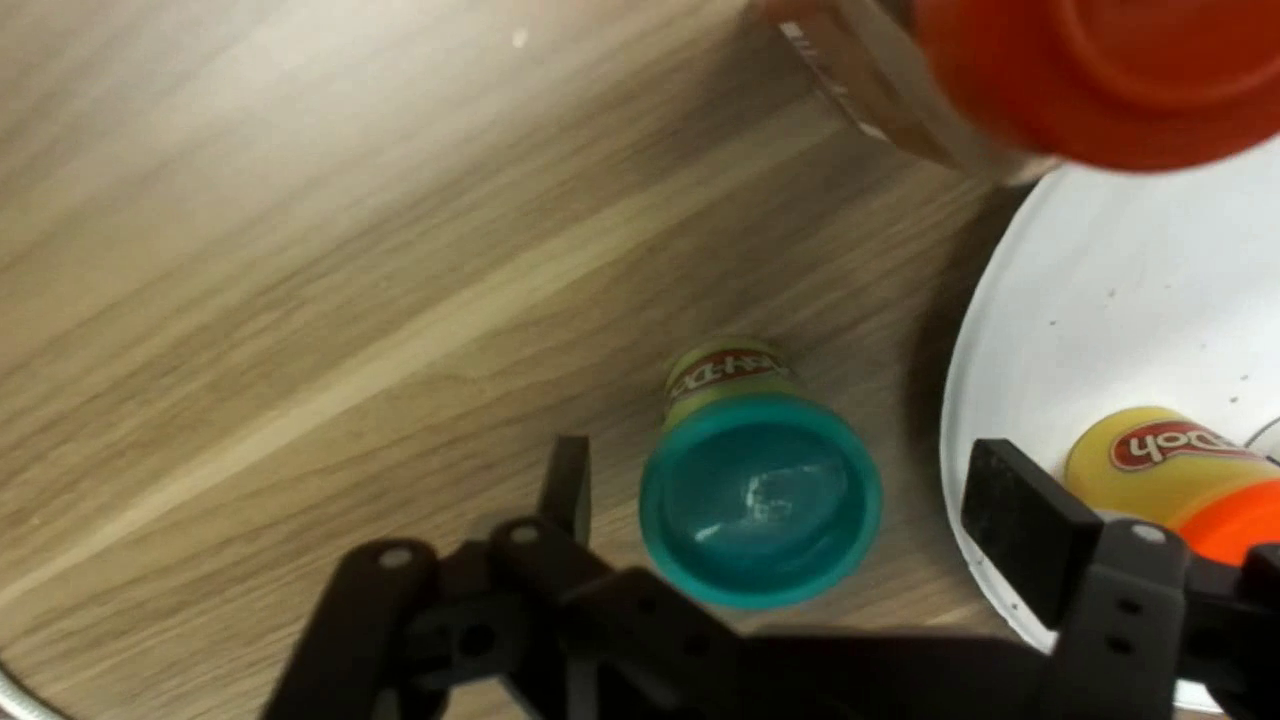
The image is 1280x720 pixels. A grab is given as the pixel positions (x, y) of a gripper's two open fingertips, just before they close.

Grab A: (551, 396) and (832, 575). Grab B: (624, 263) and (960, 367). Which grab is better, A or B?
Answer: A

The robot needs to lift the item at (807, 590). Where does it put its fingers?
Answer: [[599, 473], [892, 398]]

